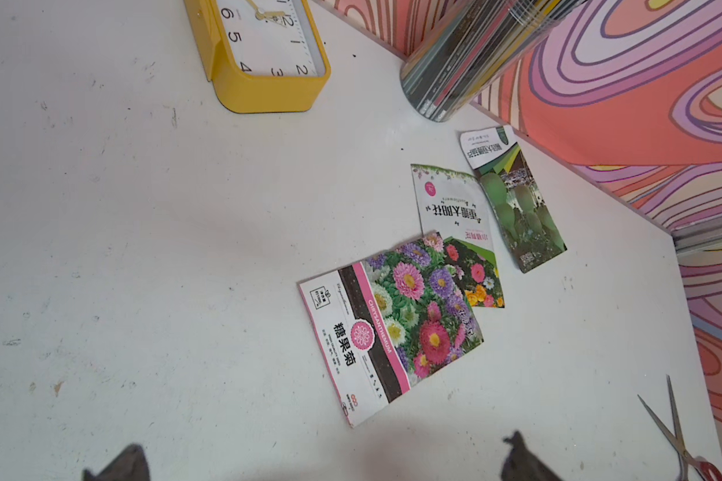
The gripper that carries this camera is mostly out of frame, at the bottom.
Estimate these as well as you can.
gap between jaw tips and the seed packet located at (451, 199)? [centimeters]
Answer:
around 38.6 centimeters
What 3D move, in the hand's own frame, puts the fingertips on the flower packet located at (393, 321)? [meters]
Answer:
right 0.067 meters, down 0.127 meters, forward 0.224 meters
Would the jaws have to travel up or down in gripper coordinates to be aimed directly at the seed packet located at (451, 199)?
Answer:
down
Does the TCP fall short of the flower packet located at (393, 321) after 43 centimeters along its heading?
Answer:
no
